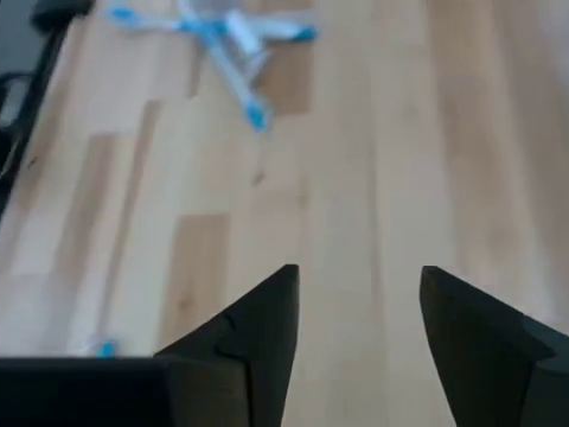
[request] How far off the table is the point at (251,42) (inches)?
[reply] 0.9
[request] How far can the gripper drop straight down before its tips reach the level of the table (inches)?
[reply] 4.4
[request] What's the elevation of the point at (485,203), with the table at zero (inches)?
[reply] 0.0
